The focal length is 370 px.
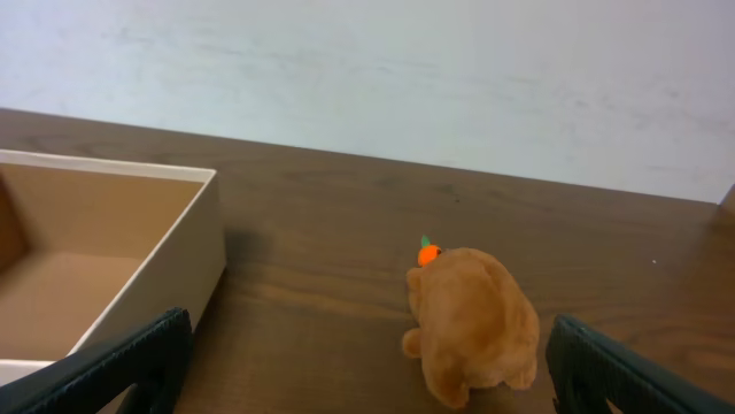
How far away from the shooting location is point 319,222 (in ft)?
1.43

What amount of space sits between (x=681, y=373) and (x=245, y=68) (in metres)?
0.61

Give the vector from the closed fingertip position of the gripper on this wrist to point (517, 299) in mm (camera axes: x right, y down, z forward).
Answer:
(100, 27, 148)

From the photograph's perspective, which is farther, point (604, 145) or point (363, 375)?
point (604, 145)

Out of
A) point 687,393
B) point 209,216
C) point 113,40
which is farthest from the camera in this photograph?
point 113,40

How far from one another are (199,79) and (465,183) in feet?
1.44

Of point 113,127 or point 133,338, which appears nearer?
point 133,338

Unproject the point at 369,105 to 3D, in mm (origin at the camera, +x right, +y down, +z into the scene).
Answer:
(8, -151, 564)

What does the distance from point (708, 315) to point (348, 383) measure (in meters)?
0.37

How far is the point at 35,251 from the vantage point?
0.34 meters

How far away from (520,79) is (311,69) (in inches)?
11.86

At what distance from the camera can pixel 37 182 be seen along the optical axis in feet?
0.99

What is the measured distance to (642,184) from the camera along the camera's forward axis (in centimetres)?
59.4

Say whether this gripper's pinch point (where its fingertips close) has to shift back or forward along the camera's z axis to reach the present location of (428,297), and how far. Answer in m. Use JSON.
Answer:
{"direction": "forward", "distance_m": 0.169}

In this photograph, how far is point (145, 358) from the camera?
78 millimetres

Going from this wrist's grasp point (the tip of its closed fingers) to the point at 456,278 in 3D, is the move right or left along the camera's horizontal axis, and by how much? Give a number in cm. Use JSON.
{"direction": "right", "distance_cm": 6.2}

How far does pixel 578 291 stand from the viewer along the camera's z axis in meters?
0.38

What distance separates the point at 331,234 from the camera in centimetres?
41.9

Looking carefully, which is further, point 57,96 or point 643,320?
point 57,96

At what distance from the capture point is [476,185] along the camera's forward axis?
1.839 feet

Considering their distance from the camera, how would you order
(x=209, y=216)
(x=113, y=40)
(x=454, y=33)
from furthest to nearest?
1. (x=113, y=40)
2. (x=454, y=33)
3. (x=209, y=216)

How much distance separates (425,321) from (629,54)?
1.608 feet

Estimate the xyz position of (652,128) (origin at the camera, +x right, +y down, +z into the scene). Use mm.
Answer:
(429, -115, 548)

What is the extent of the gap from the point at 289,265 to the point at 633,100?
531mm

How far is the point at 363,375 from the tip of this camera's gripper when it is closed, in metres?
0.20

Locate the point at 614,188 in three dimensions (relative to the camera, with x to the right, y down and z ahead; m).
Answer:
(0.407, -0.028, 0.600)

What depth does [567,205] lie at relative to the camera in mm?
541
